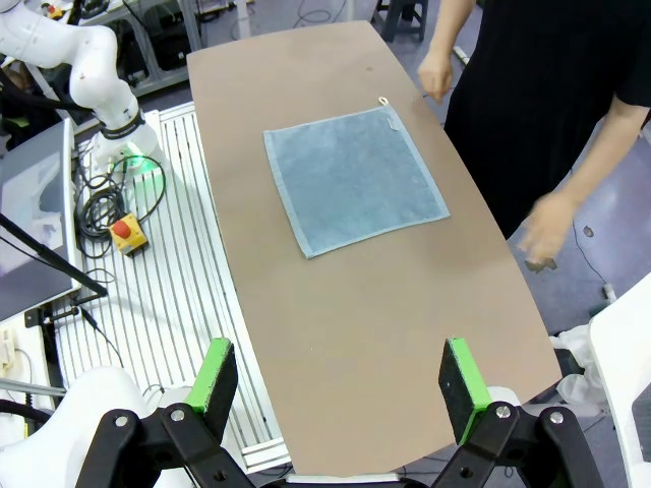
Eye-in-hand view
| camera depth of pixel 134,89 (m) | 1.943 |
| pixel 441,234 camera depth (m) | 0.781 |
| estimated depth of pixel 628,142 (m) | 0.538 |
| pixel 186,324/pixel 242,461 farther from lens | pixel 186,324 |
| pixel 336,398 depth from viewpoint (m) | 0.645 |
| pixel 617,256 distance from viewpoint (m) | 1.810 |
